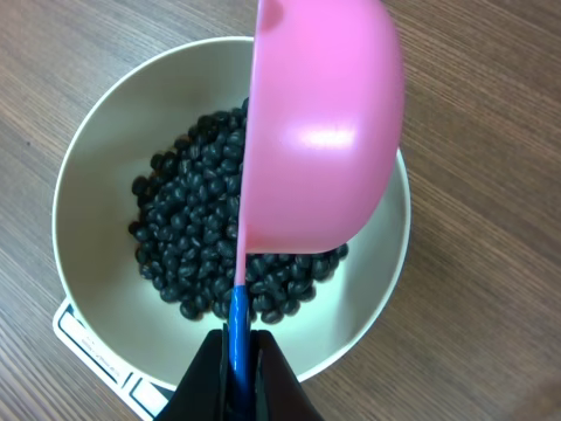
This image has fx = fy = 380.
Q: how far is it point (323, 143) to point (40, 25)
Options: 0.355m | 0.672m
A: 0.355m
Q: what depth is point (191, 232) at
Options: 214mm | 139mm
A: 214mm
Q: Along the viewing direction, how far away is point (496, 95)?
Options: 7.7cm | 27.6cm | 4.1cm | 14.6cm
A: 27.6cm
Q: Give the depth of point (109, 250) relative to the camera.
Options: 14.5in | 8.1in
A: 8.1in
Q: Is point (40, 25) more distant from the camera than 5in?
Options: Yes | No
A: Yes
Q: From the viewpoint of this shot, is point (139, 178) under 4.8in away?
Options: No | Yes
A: No
